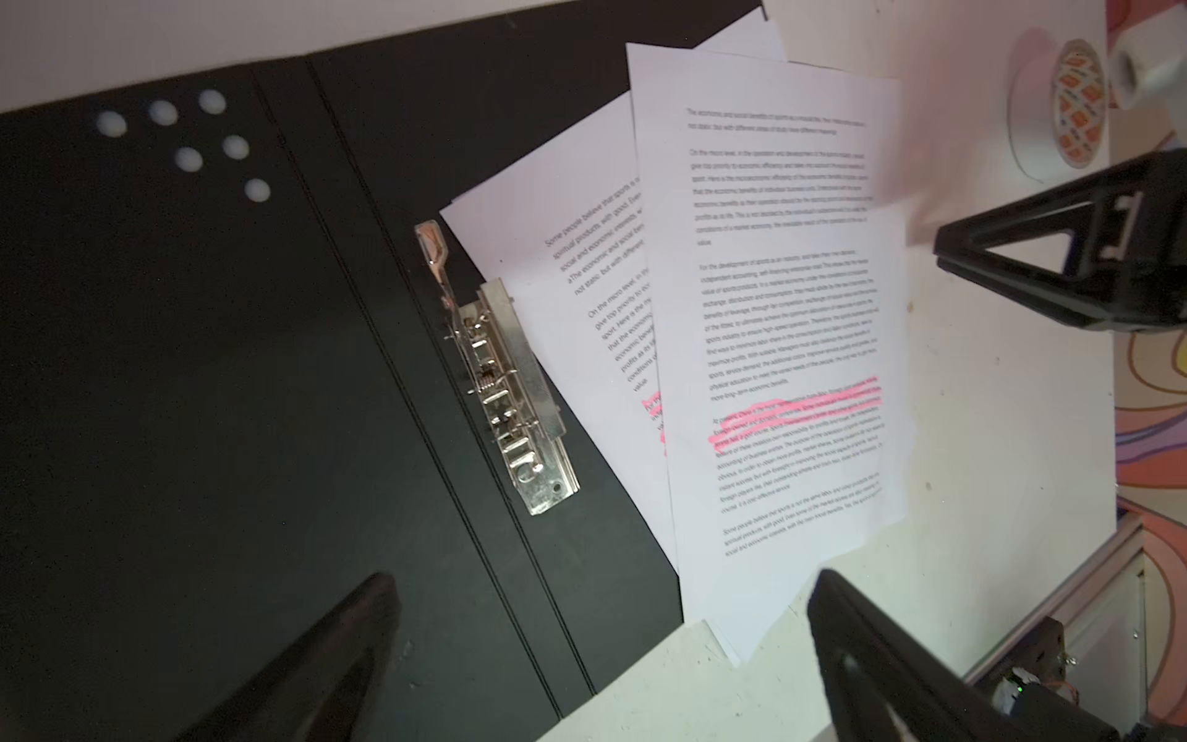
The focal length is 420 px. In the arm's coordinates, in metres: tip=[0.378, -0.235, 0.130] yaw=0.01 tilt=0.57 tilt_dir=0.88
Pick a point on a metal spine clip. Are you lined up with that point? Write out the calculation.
Metal spine clip: at (509, 382)
Spot straight below the gripper: (501, 470)
Error right in the image ≈ 0.003 m
Error up in the image ≈ 0.040 m
Image right, in the arm's axes = (cos(yaw), sin(yaw)) = (cos(0.01), sin(0.01)) = (1.000, 0.010)
Image up, in the arm's axes = (-sin(yaw), cos(yaw)) = (-0.010, 1.000)
Move = error right × image right + error up × image up = 0.003 × (1.000, 0.010) + 0.040 × (-0.010, 1.000) = (0.003, 0.040) m
Target = tip + move = (0.378, -0.235) + (0.003, 0.040) = (0.381, -0.195) m
Length of the move = √(0.003² + 0.040²) = 0.040 m
Lined up (within 0.02 m)? 0.040 ≥ 0.02, so no
